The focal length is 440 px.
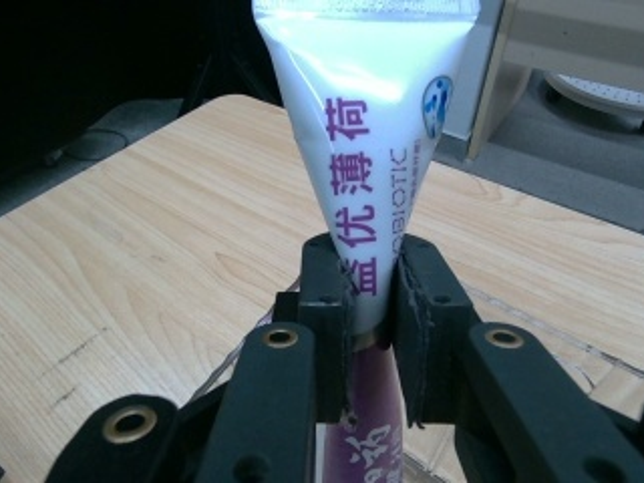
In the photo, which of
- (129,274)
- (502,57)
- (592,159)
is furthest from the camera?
(592,159)

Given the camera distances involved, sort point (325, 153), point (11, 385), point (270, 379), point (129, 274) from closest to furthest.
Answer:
point (270, 379), point (325, 153), point (11, 385), point (129, 274)

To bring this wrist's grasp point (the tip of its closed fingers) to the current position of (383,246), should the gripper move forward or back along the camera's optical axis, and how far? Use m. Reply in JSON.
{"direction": "back", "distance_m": 0.025}

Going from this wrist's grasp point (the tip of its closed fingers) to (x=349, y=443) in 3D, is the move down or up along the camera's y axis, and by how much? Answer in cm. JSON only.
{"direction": "down", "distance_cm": 3.9}

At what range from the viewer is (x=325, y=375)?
7.8 centimetres

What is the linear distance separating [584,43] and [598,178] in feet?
1.460

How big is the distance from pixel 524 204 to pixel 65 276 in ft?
1.071

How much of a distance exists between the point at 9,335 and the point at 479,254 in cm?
29.3

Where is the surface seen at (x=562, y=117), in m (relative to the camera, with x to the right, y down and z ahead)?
(0.871, -0.448, 1.561)

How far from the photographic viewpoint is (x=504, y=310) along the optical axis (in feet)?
0.849

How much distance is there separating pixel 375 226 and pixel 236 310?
190 millimetres

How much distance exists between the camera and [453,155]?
4.649ft

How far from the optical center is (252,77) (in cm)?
130.0

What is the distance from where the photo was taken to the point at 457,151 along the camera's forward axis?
1403 millimetres

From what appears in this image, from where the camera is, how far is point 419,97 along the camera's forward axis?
7.8cm

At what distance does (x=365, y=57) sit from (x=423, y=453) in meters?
0.176

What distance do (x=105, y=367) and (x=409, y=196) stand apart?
8.50 inches

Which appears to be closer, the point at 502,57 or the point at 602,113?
the point at 502,57

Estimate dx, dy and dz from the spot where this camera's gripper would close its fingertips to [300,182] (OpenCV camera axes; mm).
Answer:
(-27, -54, 237)

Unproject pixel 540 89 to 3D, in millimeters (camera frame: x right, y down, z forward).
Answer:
(865, -601, 1710)

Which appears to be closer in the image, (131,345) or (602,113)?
(131,345)

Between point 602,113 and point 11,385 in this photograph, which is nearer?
point 11,385

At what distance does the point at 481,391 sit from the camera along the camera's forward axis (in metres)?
0.064

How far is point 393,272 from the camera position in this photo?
0.092 meters

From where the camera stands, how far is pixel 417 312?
79 millimetres

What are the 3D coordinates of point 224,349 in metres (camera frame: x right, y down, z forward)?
(-0.054, 0.059, 0.242)

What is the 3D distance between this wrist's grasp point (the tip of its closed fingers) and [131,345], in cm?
18.4
